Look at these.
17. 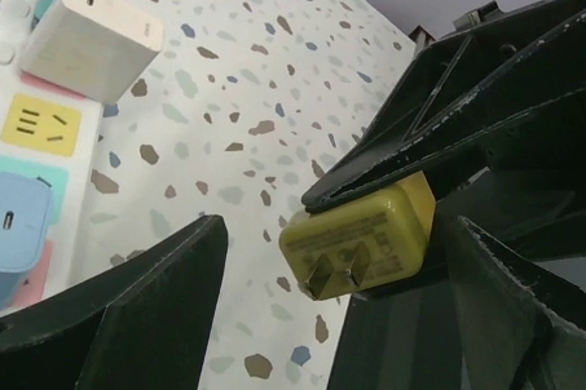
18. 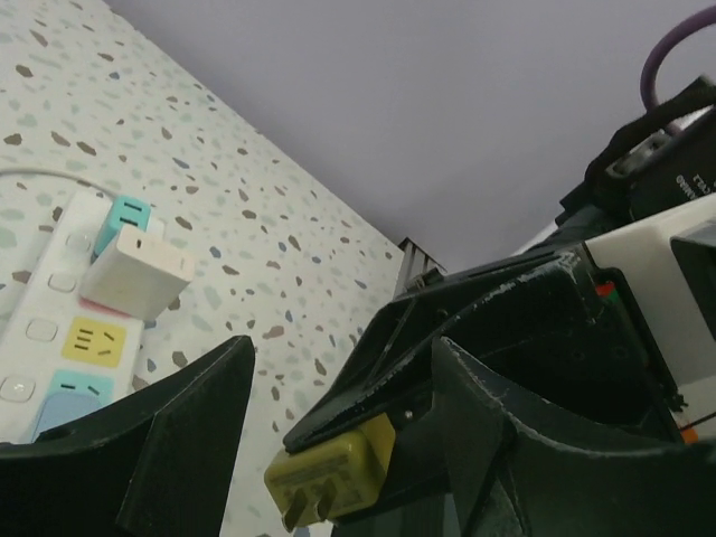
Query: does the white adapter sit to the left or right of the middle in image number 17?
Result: Left.
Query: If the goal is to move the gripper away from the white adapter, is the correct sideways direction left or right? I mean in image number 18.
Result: Right.
